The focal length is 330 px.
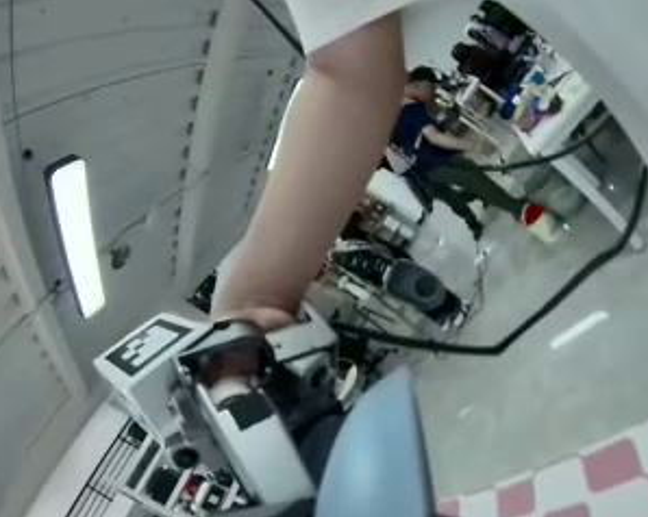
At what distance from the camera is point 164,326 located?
0.704ft

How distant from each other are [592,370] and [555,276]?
30.02 inches

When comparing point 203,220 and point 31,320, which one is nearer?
point 31,320

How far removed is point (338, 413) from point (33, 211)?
2458mm

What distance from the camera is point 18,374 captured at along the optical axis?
1.833 meters

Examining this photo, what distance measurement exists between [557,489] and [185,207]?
3.919m

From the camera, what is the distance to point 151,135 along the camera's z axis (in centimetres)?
265.9

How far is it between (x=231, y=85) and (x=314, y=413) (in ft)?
12.462

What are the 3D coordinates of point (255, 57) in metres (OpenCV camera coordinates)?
(-0.719, -2.228, 3.458)

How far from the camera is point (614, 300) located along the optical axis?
1276 mm

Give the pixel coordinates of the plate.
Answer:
[370, 487]

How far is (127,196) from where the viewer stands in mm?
2664

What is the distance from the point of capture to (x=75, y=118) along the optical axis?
183.1cm

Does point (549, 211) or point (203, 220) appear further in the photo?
point (203, 220)

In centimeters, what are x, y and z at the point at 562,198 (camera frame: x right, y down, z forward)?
(158.4, -47.1, 199.3)

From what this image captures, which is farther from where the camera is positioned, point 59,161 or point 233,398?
point 59,161

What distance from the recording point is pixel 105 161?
89.22 inches

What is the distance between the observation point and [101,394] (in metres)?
2.756
